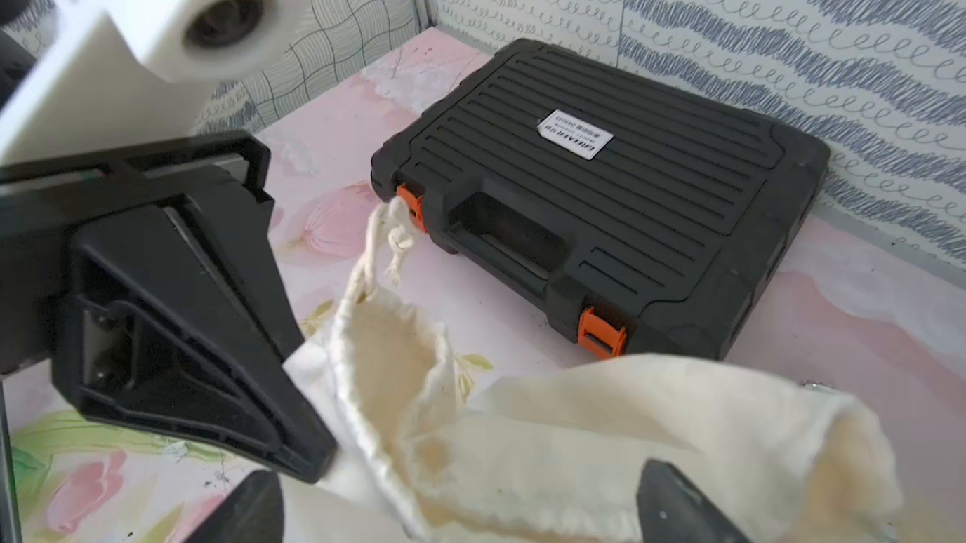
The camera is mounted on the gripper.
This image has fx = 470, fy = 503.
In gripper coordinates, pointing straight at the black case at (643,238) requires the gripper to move down.
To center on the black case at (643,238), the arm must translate right.
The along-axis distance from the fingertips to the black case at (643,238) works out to 281 millimetres.
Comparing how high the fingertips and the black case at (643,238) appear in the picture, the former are lower.
